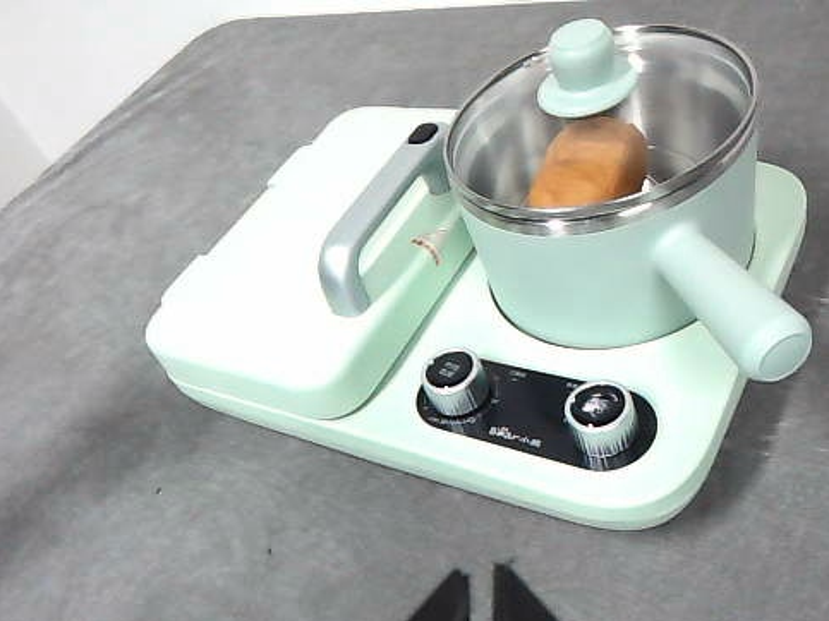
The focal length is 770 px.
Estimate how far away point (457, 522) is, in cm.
43.4
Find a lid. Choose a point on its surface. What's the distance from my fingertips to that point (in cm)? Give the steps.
Where the fingertips would meet: at (483, 595), depth ≈ 12.3 cm
Lid: at (601, 119), depth ≈ 37.6 cm
Ahead = object depth - fingertip depth = 37.6 - 12.3 = 25.3 cm
Right of the fingertips ≈ 5.9 cm
Down from the fingertips ≈ -17.0 cm
Straight-line distance = √(ahead² + right² + down²) = √(25.3² + 5.9² + (-17.0)²) = 31.0 cm
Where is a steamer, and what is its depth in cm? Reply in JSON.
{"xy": [611, 258], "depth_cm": 36.0}
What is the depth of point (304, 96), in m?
0.81
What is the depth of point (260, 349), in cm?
44.3
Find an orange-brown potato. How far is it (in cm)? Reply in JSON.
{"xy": [589, 162], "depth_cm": 37.9}
